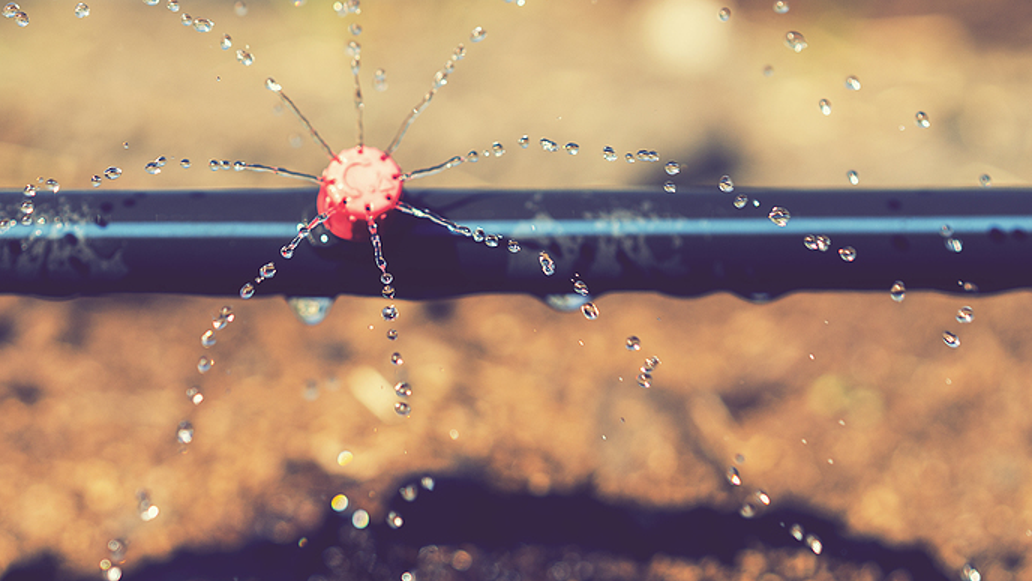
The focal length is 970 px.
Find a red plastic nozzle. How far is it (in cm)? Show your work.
Position in the image: (357, 188)
Opposite edges: (326, 228), (387, 153)
Size in pixels = √((387 − 326)² + (228 − 153)²) = 97 px
True size ≈ 1.7 cm
Depth = focal length × true size / size in pixels = 970 × 1.7 / 97 = 17.0 cm
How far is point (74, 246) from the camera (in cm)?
17.1
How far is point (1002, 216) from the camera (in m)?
0.175
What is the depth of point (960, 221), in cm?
17.5
